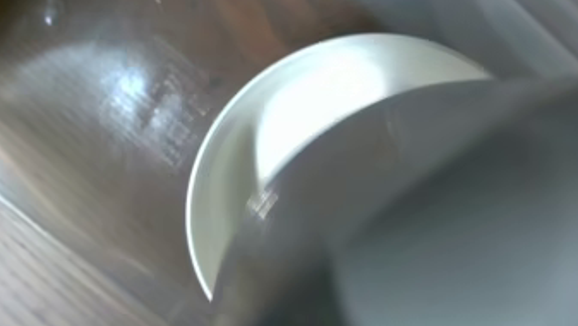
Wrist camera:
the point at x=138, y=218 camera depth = 9.3 in
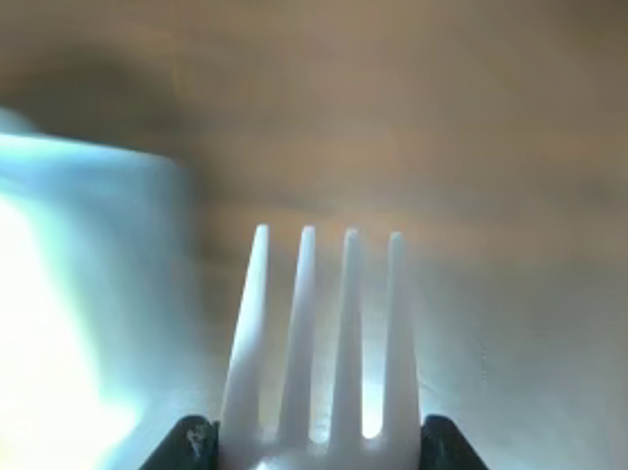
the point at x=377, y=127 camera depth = 9.3 in
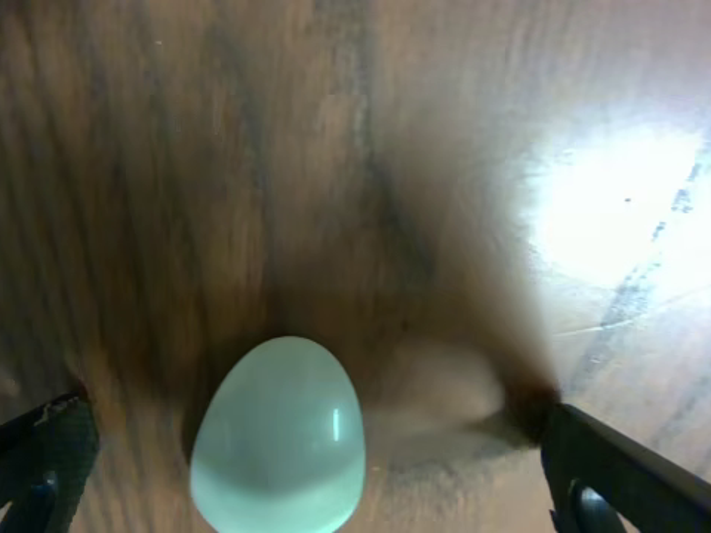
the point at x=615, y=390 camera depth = 3.8 in
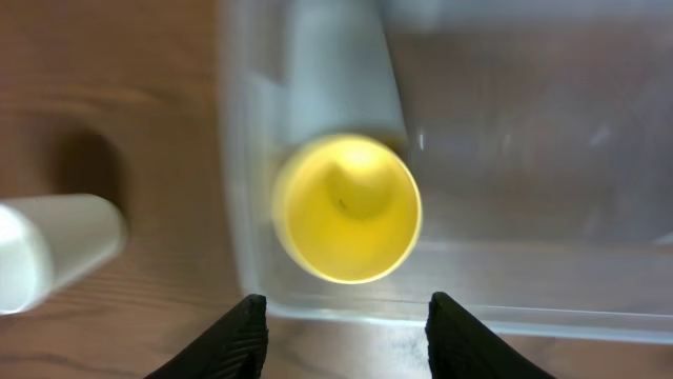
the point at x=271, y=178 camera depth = 11.1 in
